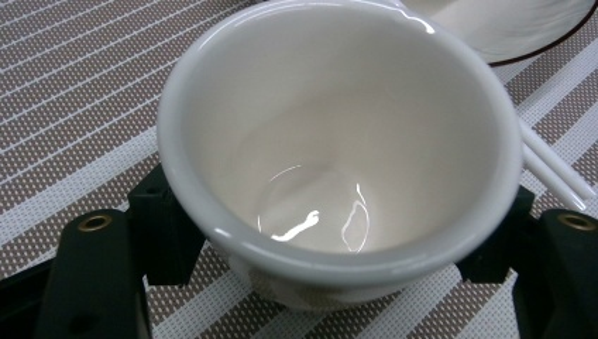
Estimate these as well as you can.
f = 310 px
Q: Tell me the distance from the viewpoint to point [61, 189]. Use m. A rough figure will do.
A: Roughly 0.12 m.
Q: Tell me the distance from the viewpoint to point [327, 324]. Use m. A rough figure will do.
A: Roughly 0.11 m.
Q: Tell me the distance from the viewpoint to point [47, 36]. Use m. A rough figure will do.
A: Roughly 0.14 m.
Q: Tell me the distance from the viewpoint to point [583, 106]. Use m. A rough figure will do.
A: Roughly 0.15 m.
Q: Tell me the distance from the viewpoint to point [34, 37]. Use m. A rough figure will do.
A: Roughly 0.14 m.
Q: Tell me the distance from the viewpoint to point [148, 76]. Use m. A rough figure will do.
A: Roughly 0.14 m.
